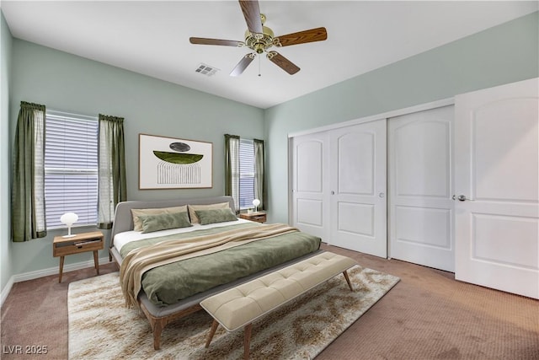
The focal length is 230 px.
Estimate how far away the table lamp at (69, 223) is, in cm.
291.7
